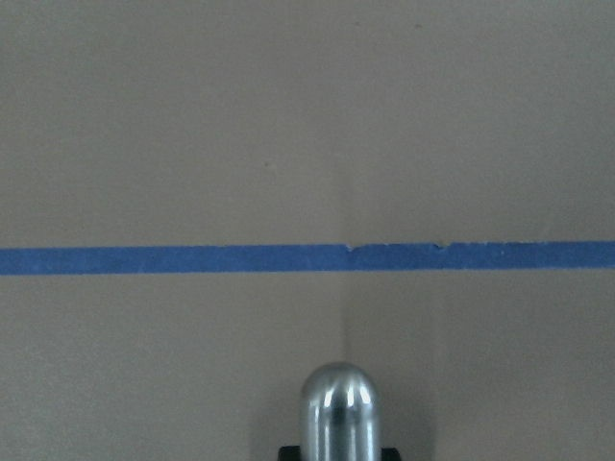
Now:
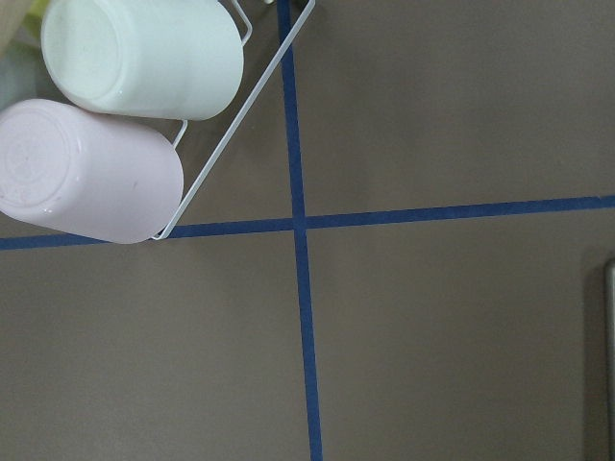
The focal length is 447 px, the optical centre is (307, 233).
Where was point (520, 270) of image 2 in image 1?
[182, 390]
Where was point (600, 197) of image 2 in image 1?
[354, 244]
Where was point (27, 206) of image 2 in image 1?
out of view
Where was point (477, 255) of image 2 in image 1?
[92, 354]
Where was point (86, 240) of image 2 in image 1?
out of view
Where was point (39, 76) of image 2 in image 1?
out of view
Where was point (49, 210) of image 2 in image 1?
out of view
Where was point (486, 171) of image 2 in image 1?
[113, 174]
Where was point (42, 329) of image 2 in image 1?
out of view
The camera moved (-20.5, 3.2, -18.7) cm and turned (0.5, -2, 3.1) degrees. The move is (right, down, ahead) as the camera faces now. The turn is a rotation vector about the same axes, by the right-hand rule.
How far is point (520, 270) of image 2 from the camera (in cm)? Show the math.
Same point in image 1: (182, 390)
Lens distortion: small
Corrected for the turn = (182, 390) rotated by (-0.5, 2, -3.1) degrees = (207, 399)
Parallax in x = 207 - 520 = -313 px
Pixels from centre = 207 - 307 = -100 px
Depth = (focal length * move right - pixels from centre * move ahead) / parallax = (447 * (-20.5) - (-100) * (-18.7)) / (-313) = (-9163.5 - 1870) / (-313) = -11033.5 / (-313) = 35.3 cm
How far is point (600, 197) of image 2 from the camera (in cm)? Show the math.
Same point in image 1: (354, 244)
Lens distortion: small
Corrected for the turn = (354, 244) rotated by (-0.5, 2, -3.1) degrees = (370, 245)
Parallax in x = 370 - 600 = -230 px
Pixels from centre = 370 - 307 = 63 px
Depth = (focal length * move right - pixels from centre * move ahead) / parallax = (447 * (-20.5) - 63 * (-18.7)) / (-230) = (-9163.5 - (-1178.1)) / (-230) = -7985.4 / (-230) = 34.7 cm
